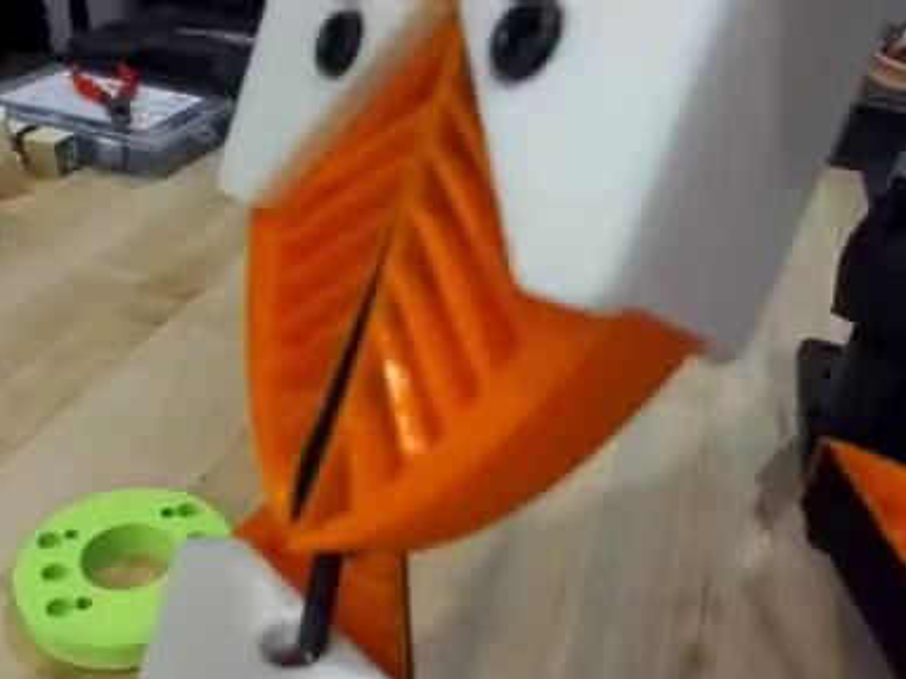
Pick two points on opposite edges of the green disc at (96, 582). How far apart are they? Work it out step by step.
Actual size: about 8.4 cm
Edge pixels: (49, 651), (161, 489)
Size in pixels = sqrt((161 - 49)^2 + (651 - 489)^2) = 197 px
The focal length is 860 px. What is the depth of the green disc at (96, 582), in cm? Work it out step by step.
Depth = focal length * actual size / size in pixels = 860 * 8.4 / 197 = 36.7 cm
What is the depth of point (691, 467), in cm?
45.9
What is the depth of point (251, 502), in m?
0.411
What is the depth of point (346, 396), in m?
0.138
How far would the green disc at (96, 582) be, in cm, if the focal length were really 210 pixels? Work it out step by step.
Depth = focal length * actual size / size in pixels = 210 * 8.4 / 197 = 9.0 cm
